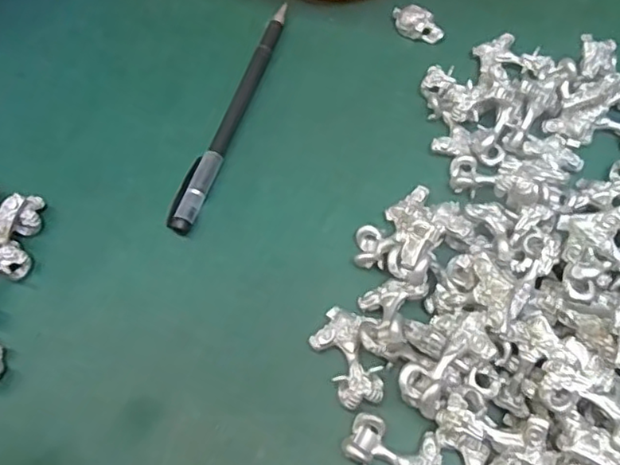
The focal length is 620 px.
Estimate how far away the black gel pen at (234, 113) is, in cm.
33.4
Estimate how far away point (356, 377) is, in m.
0.256
